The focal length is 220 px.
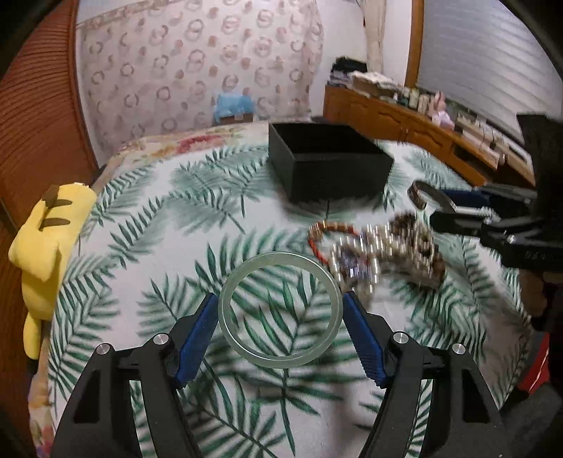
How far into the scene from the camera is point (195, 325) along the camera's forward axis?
3.33 inches

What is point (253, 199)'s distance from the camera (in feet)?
0.788

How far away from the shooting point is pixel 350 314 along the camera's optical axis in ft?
0.328

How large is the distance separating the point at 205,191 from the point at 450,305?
0.297 metres

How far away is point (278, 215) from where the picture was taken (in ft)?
0.730

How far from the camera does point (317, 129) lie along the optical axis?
0.294 m

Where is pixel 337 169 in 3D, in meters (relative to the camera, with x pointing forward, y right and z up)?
(0.212, 0.058, 0.073)

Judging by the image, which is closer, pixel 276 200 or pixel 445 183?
pixel 276 200

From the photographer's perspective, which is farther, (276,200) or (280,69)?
(280,69)

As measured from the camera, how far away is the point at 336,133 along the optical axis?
0.994 ft

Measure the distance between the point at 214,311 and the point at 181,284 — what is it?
7.1 cm

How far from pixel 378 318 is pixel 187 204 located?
0.224 meters

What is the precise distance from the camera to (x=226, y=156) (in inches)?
12.33

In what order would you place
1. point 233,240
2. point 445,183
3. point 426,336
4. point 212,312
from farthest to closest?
point 445,183, point 233,240, point 426,336, point 212,312

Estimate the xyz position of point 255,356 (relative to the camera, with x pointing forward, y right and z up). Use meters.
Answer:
(0.102, -0.013, -0.061)

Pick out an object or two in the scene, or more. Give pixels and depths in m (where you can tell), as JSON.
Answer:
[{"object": "pale green jade bangle", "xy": [243, 344]}, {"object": "yellow plush toy", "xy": [46, 233]}, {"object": "wooden dresser", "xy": [405, 123], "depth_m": 1.190}, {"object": "black open box", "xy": [327, 162], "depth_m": 0.203}, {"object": "leaf-print cloth", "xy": [158, 229], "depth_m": 0.203}]

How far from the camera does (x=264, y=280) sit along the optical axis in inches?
6.66

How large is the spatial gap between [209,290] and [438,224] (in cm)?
18.5
